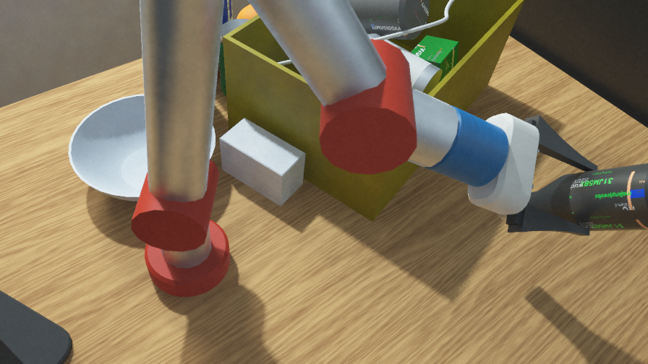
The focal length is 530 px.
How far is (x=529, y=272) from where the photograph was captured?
27.08 inches

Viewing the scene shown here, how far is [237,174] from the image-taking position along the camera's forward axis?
2.393ft

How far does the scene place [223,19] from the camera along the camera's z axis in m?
0.792

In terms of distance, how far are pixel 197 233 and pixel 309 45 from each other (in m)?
0.253

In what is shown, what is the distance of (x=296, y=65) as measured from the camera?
1.237ft

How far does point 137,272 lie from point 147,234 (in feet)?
0.418

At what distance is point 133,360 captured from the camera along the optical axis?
570mm

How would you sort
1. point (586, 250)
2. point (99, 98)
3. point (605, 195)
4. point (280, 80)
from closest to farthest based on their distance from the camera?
point (605, 195) → point (280, 80) → point (586, 250) → point (99, 98)

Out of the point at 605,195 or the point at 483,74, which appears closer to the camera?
the point at 605,195

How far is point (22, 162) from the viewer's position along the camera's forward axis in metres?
0.723

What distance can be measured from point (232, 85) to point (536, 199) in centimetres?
41.2

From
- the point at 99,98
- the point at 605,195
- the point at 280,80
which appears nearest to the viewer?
the point at 605,195

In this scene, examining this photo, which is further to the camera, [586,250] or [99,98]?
[99,98]

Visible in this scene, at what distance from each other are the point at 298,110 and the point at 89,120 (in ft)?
0.945

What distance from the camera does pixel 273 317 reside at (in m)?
0.615

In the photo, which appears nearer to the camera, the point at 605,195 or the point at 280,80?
the point at 605,195

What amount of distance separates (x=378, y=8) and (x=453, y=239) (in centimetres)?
32.4

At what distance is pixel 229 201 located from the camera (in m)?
0.714

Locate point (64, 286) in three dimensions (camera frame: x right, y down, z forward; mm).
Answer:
(-303, 122, 615)

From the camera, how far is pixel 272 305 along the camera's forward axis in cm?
62.4

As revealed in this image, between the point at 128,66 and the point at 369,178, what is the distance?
46.8 cm

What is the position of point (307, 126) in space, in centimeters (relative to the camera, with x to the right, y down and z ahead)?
(-2.1, -7.1, 67.2)

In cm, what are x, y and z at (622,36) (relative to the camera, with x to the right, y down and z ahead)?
(49.6, -24.3, 87.8)
